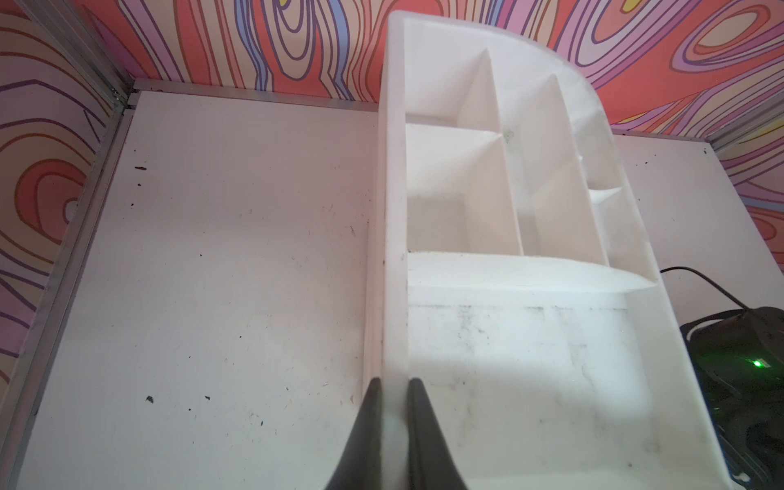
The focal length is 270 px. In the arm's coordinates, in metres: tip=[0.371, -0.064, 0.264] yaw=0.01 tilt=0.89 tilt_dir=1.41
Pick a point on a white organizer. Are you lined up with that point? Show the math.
White organizer: pixel (518, 303)
Spot straight below the gripper: (394, 395)
Error right in the image ≈ 0.089 m
Error up in the image ≈ 0.042 m
Image right, in the arm's axes = (cos(yaw), sin(yaw)) = (cos(0.01), sin(0.01)) = (1.000, 0.010)
Image up, in the arm's axes = (-sin(yaw), cos(yaw)) = (-0.010, 1.000)
Move = error right * image right + error up * image up = 0.089 * (1.000, 0.010) + 0.042 * (-0.010, 1.000) = (0.089, 0.043) m
Goal = tip + move = (0.371, -0.064) + (0.089, 0.043) = (0.460, -0.021) m
Distance to move = sqrt(0.089^2 + 0.043^2) = 0.099 m
Lined up (within 0.02 m)? 0.099 >= 0.02, so no
